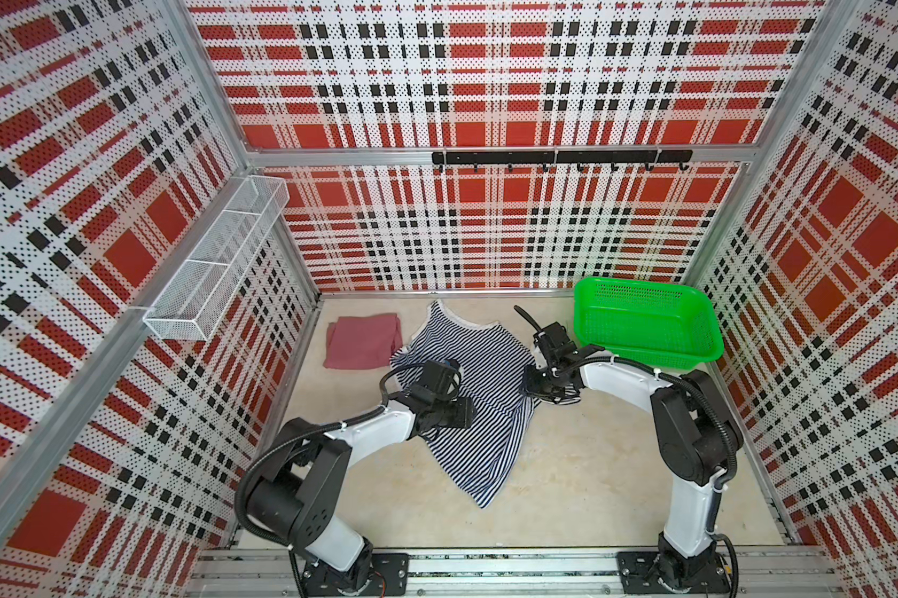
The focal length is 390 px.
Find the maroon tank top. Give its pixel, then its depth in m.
(375, 340), 1.091 m
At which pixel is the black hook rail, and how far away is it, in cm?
(649, 157), 90.7 cm
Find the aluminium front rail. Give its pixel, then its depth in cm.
(218, 575), 76.2 cm
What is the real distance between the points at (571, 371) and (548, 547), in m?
0.371
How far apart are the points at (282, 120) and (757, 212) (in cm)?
112.7
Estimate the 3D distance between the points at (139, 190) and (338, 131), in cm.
40.2
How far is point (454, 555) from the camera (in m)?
0.782
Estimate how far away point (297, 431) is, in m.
0.482
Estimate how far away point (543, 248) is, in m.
1.178
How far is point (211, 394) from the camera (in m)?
0.815
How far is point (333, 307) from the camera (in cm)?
121.7
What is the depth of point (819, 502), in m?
0.786
